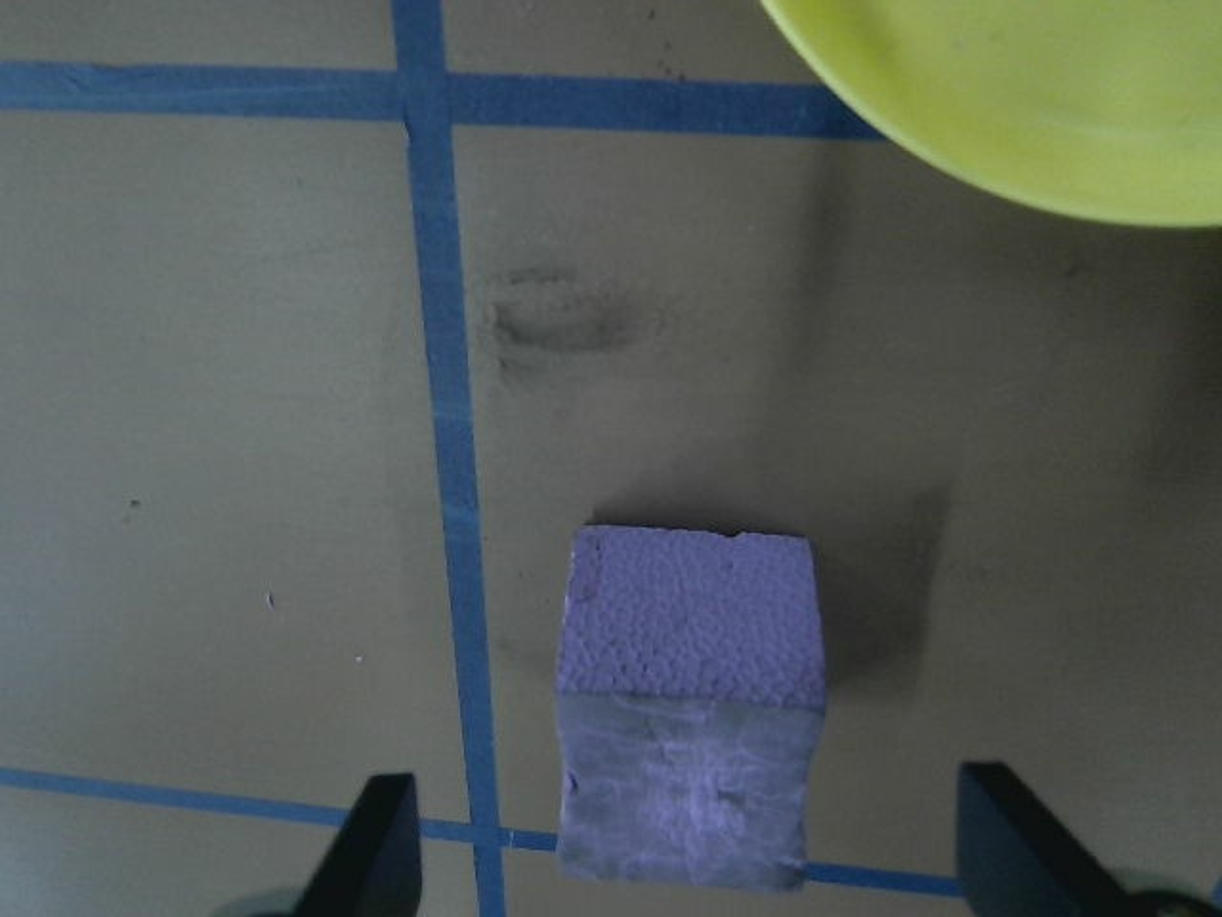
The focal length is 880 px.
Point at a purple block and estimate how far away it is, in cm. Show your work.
Pixel: (697, 726)
Endpoints: (556, 697), (823, 717)
Span in the image = √((823 − 556)² + (717 − 697)²) = 268 px
Physical span ≈ 5.4 cm
Depth = focal length × physical span ÷ span in the image = 880 × 5.4 ÷ 268 = 17.7 cm
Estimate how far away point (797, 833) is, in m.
0.19
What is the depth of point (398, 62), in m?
0.18
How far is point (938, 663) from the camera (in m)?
0.24
